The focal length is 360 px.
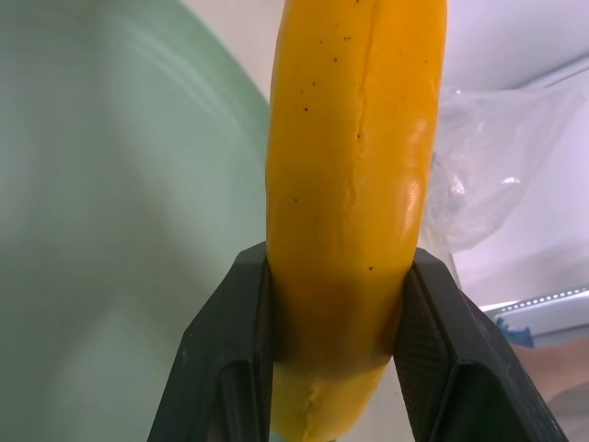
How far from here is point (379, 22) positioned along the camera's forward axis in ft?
0.211

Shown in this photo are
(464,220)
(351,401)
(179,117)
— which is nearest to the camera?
(351,401)

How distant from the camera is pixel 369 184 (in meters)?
0.065

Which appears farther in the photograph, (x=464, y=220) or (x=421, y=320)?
(x=464, y=220)

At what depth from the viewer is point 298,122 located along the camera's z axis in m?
0.067

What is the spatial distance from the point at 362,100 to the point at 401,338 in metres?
0.048

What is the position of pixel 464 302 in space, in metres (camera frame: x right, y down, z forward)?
(0.030, 0.014, 0.064)

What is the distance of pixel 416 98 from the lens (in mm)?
67

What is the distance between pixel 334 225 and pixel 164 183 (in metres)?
0.110

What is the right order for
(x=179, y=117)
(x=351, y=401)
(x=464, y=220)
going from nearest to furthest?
(x=351, y=401)
(x=179, y=117)
(x=464, y=220)

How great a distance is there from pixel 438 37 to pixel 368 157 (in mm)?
27

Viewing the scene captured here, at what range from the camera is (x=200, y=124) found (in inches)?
7.53

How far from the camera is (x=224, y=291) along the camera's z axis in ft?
0.215

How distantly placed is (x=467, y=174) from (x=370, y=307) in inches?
19.66

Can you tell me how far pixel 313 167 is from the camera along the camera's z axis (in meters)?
0.066

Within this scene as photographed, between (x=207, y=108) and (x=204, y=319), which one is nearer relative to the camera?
(x=204, y=319)

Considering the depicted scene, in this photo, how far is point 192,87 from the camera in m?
0.189

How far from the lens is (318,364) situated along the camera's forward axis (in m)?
0.077

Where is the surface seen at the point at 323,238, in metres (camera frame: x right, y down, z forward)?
(0.005, 0.003, 0.067)

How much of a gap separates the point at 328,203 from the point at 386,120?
0.018 meters

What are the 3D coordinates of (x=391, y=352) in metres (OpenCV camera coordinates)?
(0.021, 0.029, 0.080)
